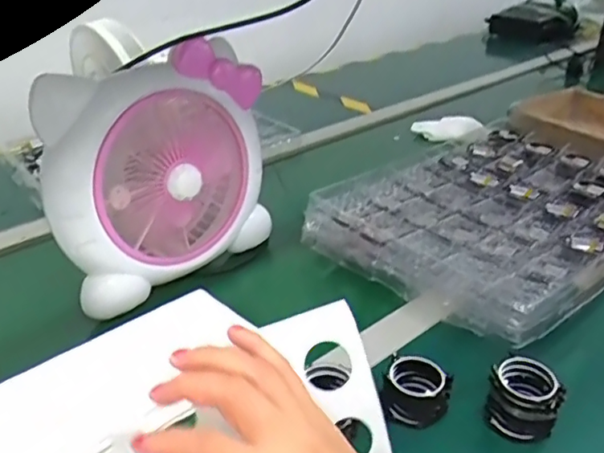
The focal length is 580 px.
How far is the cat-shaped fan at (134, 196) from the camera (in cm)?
63.9
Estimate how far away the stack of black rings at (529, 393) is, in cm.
47.5
